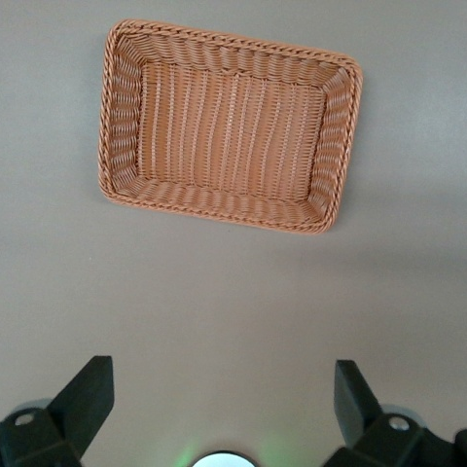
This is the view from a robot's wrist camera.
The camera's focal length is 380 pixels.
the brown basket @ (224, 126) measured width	9.6 in.
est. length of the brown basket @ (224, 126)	13.5 in.
